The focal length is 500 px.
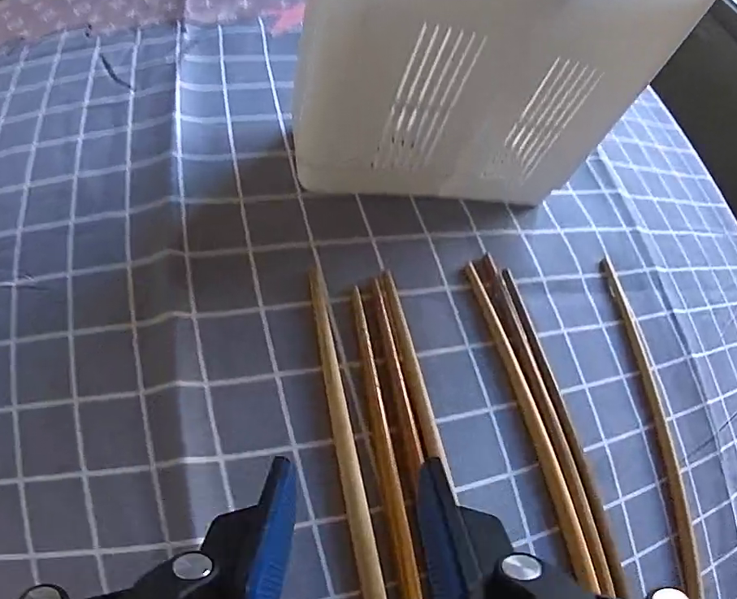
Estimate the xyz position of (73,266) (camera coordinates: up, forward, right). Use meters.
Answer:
(0.016, 0.177, -0.118)

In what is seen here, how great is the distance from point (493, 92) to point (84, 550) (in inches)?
8.51

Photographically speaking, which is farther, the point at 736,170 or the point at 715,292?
the point at 736,170

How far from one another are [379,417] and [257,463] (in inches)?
1.82

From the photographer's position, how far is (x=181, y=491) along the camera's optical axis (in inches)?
5.84

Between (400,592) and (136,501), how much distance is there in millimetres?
95

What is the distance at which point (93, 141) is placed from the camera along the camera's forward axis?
0.684 feet

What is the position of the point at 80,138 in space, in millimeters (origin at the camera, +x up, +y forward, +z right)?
(83, 208, -140)

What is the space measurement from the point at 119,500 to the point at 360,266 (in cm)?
12.9

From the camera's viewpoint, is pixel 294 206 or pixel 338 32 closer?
pixel 338 32

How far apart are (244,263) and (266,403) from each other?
0.190 ft

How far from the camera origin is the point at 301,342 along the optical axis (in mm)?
184

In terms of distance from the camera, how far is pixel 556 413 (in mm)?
193

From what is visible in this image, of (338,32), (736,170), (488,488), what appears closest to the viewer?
(338,32)

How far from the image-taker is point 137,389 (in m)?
0.161

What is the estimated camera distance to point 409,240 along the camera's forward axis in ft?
0.717

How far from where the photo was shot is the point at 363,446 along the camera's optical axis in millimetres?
171

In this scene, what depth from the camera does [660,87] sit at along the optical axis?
0.668m

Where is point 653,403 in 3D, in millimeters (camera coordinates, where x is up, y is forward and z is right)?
(-46, 207, 137)

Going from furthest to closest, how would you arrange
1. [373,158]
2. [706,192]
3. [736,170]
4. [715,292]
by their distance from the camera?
[736,170] → [706,192] → [715,292] → [373,158]

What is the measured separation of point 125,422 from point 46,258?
0.081 meters

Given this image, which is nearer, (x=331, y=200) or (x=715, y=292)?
(x=331, y=200)

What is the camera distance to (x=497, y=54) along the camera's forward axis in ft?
0.510
